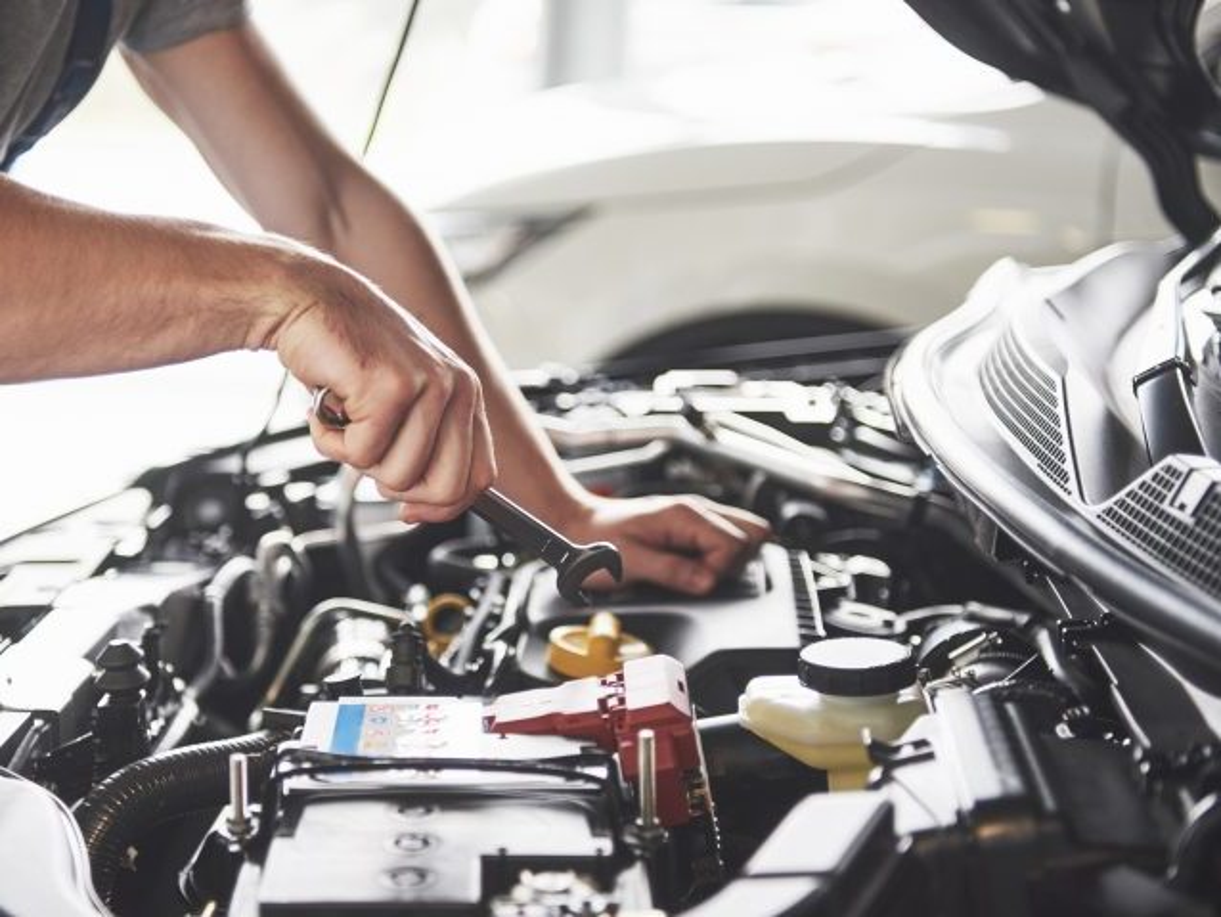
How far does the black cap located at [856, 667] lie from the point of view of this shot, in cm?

140.9 cm

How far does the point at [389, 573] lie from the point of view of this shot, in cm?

192.9 cm

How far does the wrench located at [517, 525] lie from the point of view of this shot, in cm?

150.1 cm

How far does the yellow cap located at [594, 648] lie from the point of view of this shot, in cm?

155.2 cm

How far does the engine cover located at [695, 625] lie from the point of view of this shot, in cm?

163.2 cm

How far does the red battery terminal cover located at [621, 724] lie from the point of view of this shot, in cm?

135.8 cm

